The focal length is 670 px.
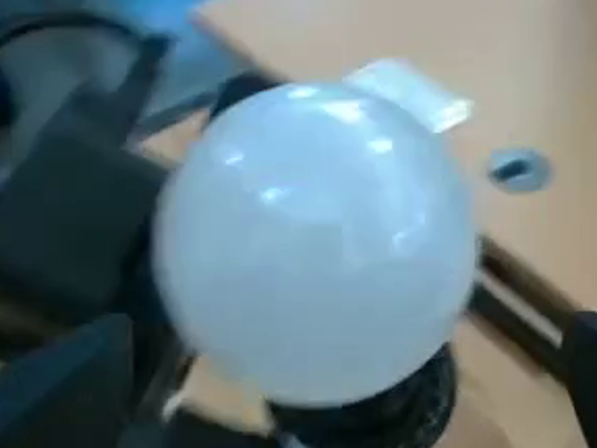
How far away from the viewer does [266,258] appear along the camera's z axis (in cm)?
11.4

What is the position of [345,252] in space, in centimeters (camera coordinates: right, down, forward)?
(0.8, 0.5, 11.2)

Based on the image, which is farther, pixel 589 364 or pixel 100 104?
pixel 100 104

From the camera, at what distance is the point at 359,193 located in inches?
4.47

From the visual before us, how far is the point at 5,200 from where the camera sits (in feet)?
0.518

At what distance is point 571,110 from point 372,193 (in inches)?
33.91

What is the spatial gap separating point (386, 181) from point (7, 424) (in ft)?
0.231

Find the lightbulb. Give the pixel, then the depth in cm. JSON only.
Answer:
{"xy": [314, 254], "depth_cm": 11.2}

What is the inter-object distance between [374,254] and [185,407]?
10.8cm

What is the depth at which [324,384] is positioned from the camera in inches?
4.66

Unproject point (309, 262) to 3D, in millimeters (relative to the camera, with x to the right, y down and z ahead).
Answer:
(2, 6, 112)

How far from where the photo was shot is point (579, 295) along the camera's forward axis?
26.71 inches

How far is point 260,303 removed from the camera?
0.376ft

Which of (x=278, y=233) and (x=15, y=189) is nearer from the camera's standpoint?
(x=278, y=233)

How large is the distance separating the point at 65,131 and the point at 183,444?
91mm

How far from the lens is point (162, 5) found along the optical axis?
3203 millimetres

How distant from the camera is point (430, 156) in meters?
0.124

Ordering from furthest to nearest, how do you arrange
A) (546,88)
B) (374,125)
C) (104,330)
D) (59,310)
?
(546,88) → (59,310) → (374,125) → (104,330)
